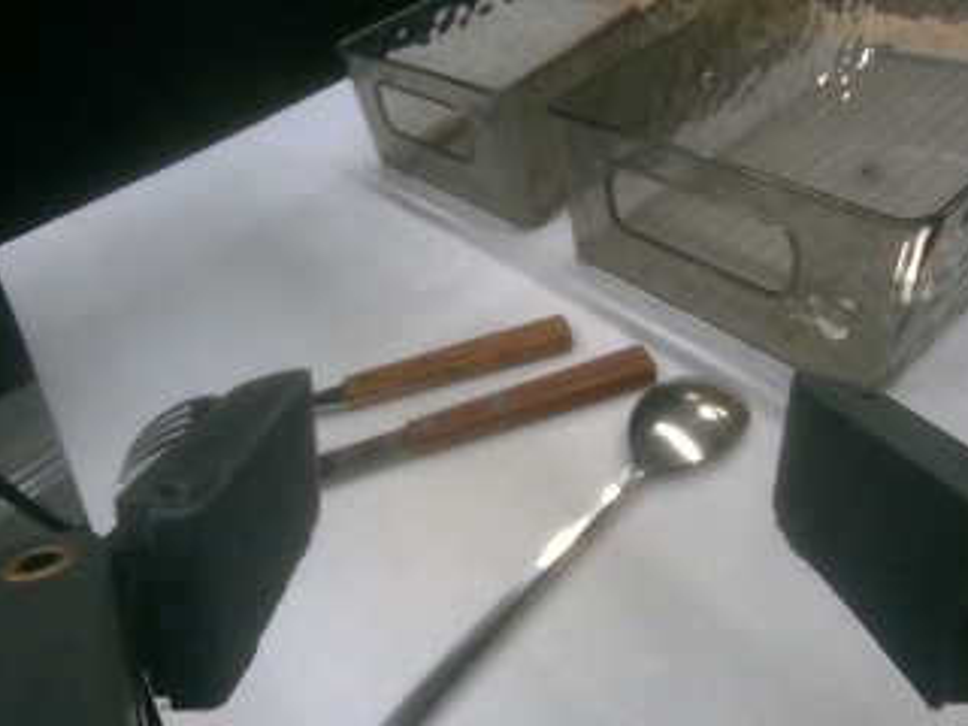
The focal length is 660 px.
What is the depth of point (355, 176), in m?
0.43
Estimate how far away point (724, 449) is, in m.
0.23
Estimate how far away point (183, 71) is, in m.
1.07
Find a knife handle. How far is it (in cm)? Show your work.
Position in the image: (612, 373)
Endpoints: (410, 442), (651, 362)
Apparent size = √((651 - 410)² + (442 - 362)²) = 254 px
Real size ≈ 9.6 cm
Distance from the camera = focal length · real size / apparent size = 660 · 9.6 / 254 = 24.9 cm
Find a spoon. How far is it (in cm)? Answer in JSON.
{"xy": [688, 415], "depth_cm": 23.9}
